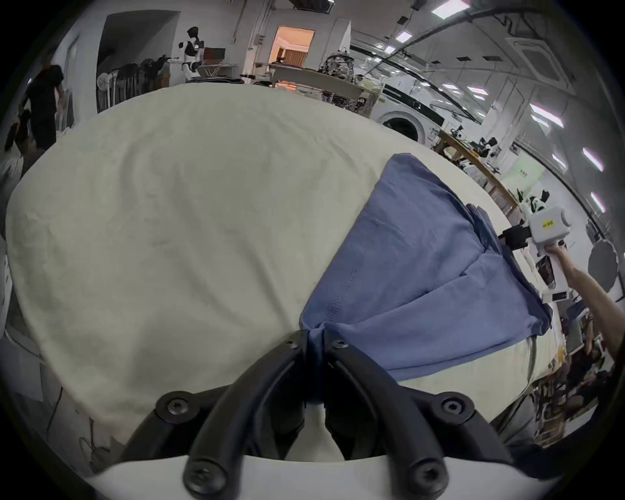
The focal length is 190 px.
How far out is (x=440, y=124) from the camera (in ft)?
3.445

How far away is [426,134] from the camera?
1.160m

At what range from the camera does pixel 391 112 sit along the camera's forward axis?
1.097 m

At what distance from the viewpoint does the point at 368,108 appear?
3.869 ft
